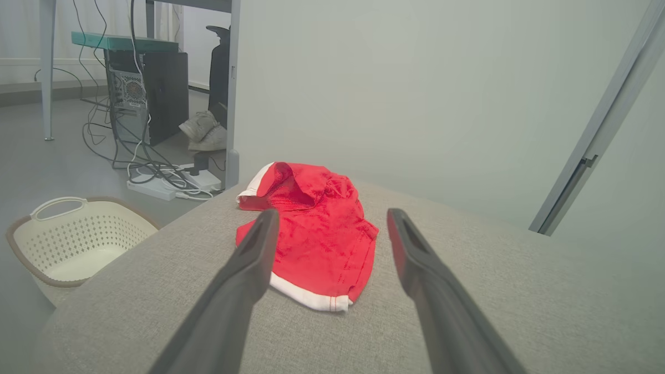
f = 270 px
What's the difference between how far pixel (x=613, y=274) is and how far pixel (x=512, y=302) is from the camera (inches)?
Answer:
Roughly 3.8 in
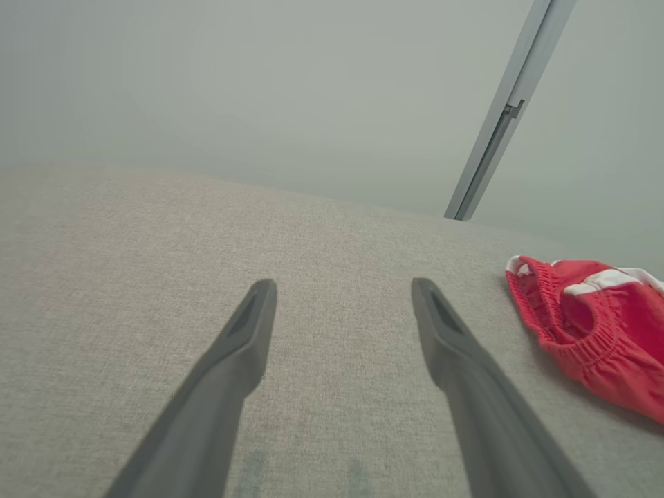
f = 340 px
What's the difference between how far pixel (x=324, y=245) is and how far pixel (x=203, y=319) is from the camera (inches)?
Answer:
Roughly 3.7 in
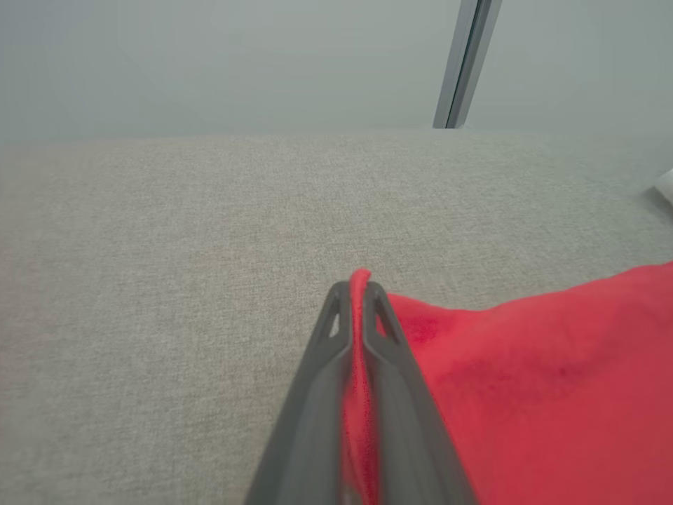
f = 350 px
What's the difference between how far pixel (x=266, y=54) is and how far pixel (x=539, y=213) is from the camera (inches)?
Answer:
Roughly 11.5 in
